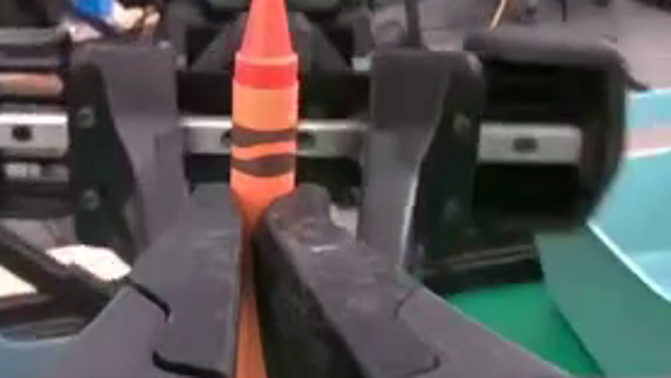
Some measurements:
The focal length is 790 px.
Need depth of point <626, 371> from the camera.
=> ~0.454 metres
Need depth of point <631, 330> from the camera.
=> ~0.420 metres
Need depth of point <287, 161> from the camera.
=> ~0.104 metres
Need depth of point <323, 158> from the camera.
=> ~0.227 metres
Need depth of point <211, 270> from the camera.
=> ~0.079 metres
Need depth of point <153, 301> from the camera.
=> ~0.071 metres
